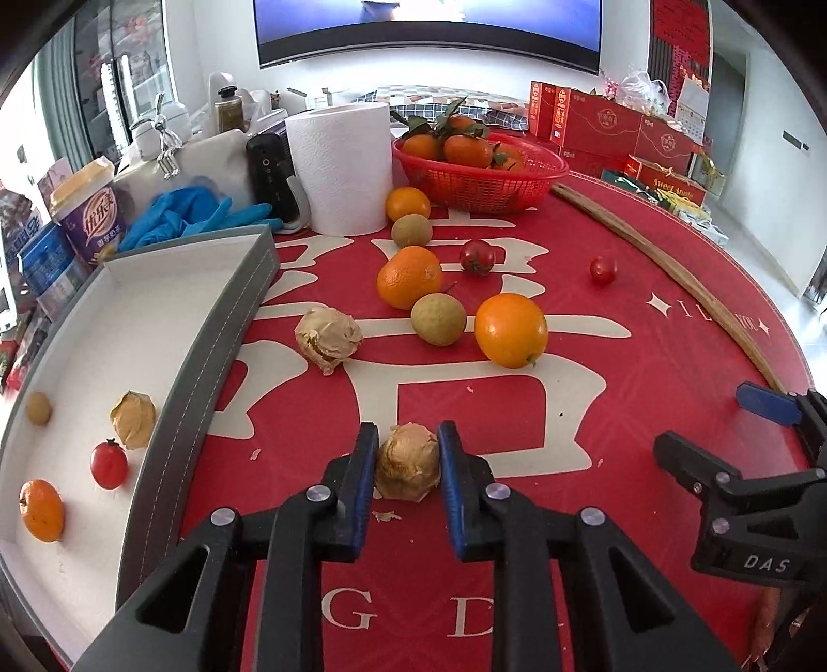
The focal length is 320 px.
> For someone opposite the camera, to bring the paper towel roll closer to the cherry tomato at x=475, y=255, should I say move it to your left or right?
left
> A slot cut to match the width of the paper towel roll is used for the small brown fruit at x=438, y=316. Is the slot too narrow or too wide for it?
too wide
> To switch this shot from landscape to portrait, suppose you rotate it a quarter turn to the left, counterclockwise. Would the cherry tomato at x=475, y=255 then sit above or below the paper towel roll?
above
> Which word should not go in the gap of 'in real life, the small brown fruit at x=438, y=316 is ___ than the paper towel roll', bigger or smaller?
bigger
